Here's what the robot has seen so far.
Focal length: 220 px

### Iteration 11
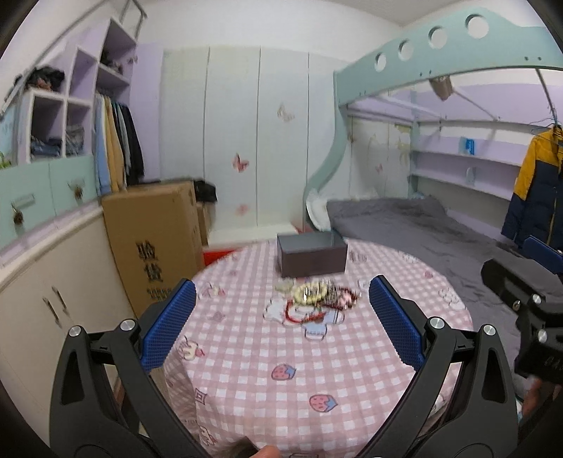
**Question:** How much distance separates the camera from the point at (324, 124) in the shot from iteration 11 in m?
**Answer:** approx. 1.60 m

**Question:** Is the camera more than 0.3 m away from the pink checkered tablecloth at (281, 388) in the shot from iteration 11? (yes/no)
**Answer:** no


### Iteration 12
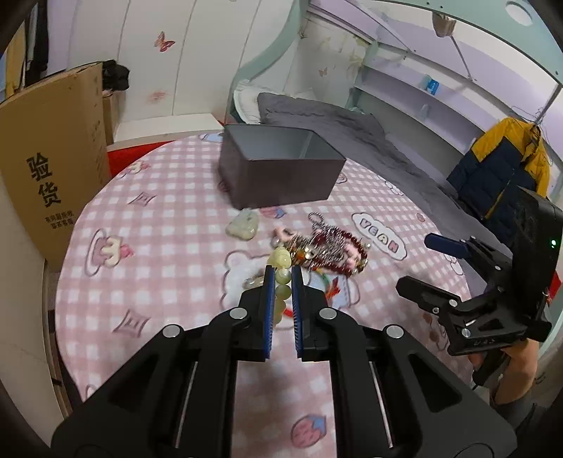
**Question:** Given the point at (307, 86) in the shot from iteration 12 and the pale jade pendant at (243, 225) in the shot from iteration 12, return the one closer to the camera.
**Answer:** the pale jade pendant at (243, 225) in the shot from iteration 12


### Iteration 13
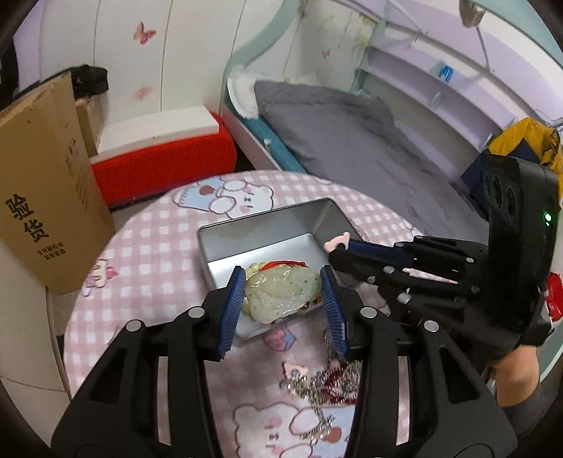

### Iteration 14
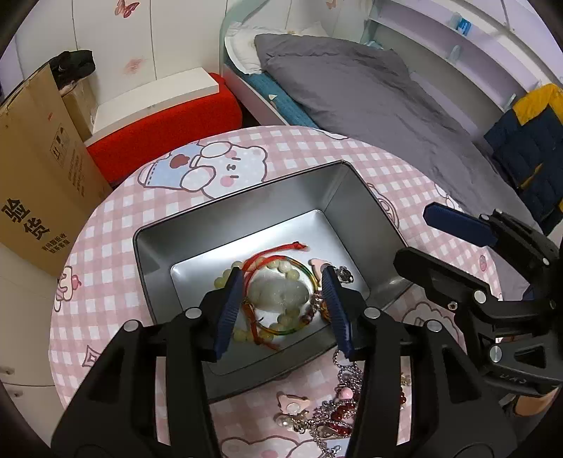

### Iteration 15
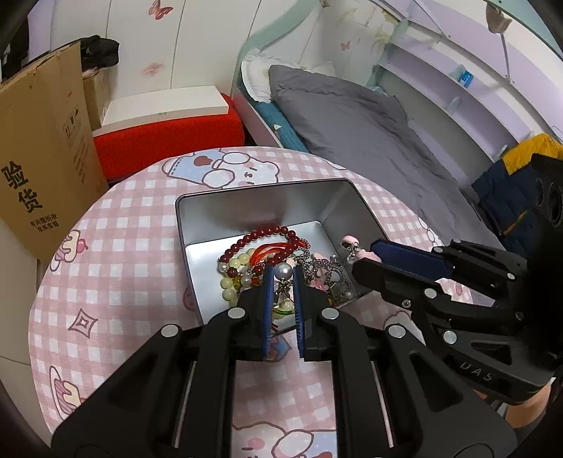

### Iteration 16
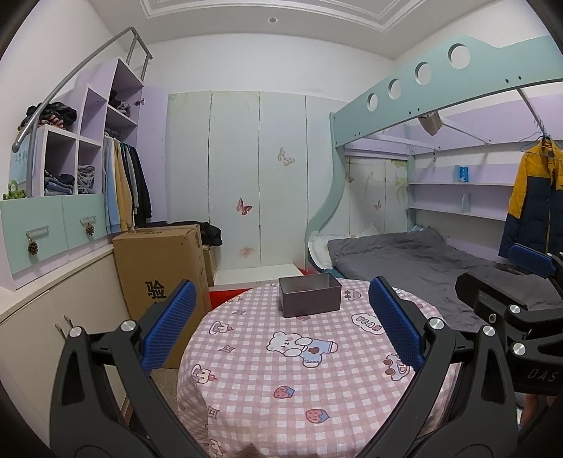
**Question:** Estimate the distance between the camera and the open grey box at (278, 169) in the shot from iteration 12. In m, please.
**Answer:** approx. 0.23 m

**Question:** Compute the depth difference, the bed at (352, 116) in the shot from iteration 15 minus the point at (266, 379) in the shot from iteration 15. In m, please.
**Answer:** approx. 0.83 m

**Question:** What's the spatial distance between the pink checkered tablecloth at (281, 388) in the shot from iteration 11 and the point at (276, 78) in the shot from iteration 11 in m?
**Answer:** approx. 1.75 m

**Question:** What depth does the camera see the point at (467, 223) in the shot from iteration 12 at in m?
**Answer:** approx. 0.85 m

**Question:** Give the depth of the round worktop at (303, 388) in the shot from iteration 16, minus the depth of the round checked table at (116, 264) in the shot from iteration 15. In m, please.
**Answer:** 0.11 m

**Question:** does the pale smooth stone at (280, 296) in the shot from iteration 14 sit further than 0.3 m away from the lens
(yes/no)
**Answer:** no

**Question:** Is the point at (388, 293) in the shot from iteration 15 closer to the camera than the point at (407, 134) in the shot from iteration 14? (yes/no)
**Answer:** yes

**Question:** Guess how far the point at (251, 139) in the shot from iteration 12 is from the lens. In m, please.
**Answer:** approx. 0.28 m

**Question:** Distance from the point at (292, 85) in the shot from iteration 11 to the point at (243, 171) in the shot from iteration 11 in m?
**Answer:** approx. 0.78 m

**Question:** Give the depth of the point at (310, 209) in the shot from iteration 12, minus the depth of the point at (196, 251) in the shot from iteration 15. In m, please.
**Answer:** 0.11 m

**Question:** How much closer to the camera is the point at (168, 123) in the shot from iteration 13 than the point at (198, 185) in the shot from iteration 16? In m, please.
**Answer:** 0.64 m

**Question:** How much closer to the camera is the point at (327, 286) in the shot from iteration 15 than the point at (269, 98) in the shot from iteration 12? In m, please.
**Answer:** 0.99 m

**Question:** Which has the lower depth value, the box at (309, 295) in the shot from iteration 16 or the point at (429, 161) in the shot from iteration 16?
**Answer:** the box at (309, 295) in the shot from iteration 16

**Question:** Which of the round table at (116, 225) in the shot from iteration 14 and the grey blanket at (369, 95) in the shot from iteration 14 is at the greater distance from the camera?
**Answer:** the grey blanket

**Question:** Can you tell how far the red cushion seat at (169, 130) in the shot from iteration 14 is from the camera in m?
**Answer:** approx. 0.83 m

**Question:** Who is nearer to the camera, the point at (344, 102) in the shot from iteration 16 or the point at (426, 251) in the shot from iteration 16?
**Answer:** the point at (426, 251) in the shot from iteration 16

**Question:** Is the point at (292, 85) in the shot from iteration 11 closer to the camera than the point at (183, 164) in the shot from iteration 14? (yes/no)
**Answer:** no

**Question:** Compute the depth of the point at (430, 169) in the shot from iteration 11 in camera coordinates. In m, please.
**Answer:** approx. 1.66 m

